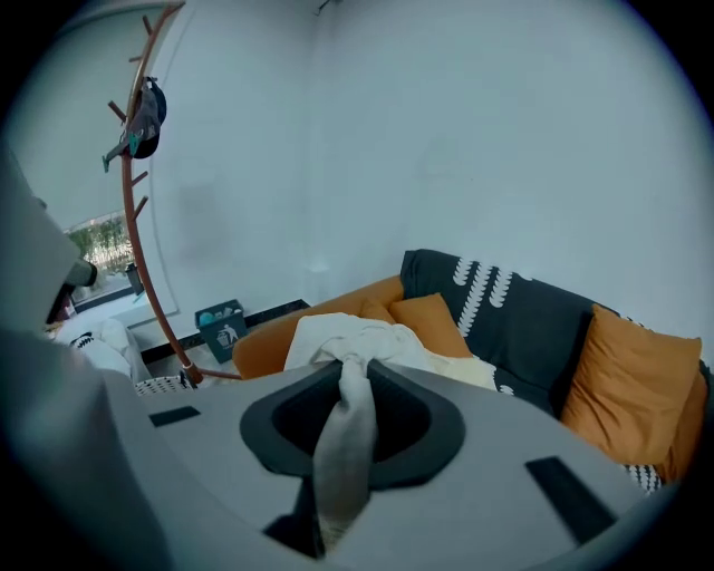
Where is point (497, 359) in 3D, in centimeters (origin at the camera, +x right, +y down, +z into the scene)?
(43.4, 24.2, 41.3)

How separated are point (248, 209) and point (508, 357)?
1.37 m

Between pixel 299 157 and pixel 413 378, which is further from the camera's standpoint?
pixel 299 157

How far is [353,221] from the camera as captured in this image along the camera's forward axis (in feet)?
2.80

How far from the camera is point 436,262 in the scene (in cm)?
56.1

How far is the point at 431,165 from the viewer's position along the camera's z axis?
524 mm

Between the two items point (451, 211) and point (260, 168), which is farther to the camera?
point (260, 168)

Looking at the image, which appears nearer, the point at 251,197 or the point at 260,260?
the point at 251,197

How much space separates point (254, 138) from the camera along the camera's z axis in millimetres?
714

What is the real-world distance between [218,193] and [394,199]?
36.90 inches

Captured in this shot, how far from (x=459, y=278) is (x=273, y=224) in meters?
1.06

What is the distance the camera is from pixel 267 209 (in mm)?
927

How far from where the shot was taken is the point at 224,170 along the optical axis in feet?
2.25

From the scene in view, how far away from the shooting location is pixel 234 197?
78.0 cm

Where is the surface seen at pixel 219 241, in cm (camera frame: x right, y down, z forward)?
(-79.7, -23.6, 79.9)

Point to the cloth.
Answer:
(335, 335)

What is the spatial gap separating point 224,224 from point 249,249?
0.21 metres

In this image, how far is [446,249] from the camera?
1.882 ft
